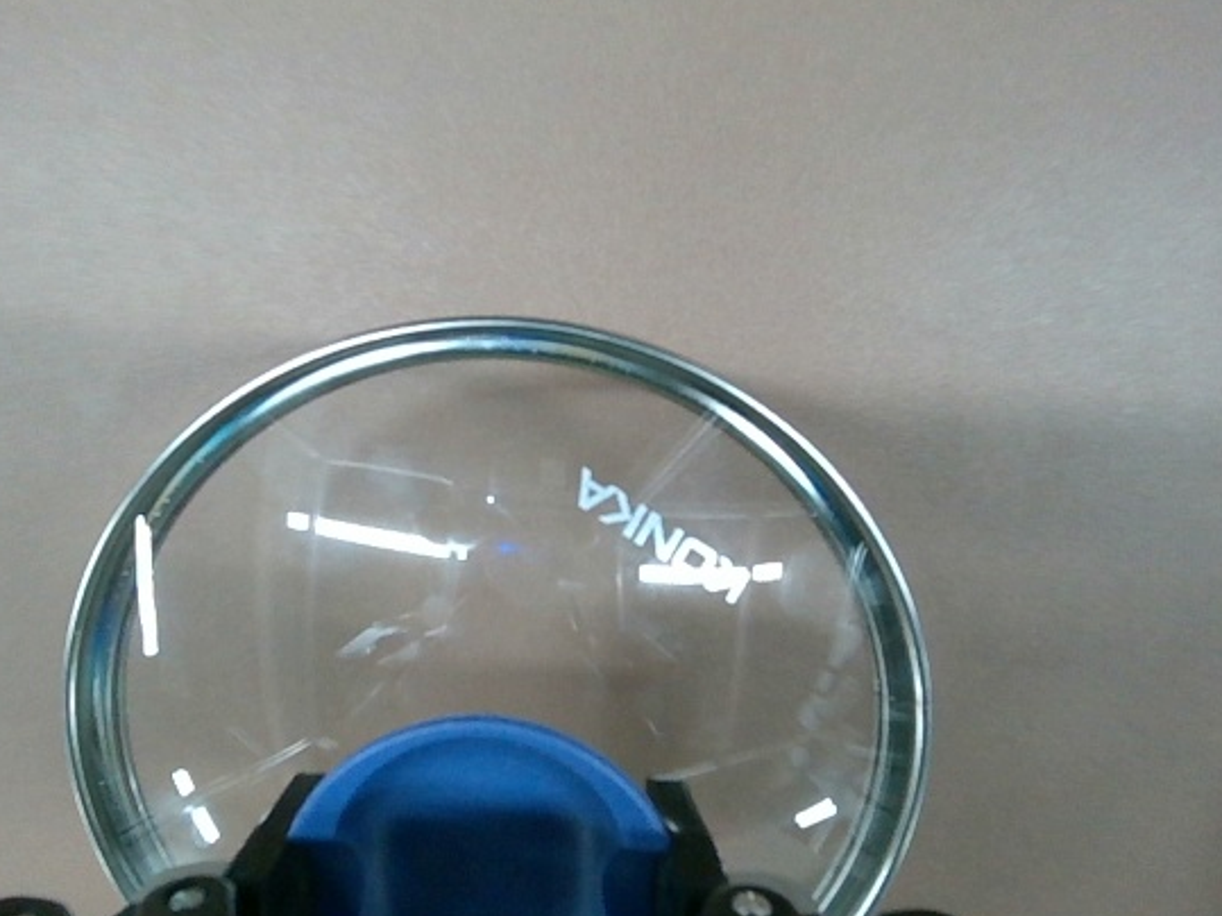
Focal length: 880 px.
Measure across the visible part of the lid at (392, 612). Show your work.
Actual size ≈ 17.4 cm
Edges: (80, 598), (920, 638)
Size in pixels = sqrt((920 - 80)^2 + (638 - 598)^2) = 841 px
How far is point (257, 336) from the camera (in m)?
0.233
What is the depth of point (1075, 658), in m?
0.244
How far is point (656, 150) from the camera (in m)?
0.221
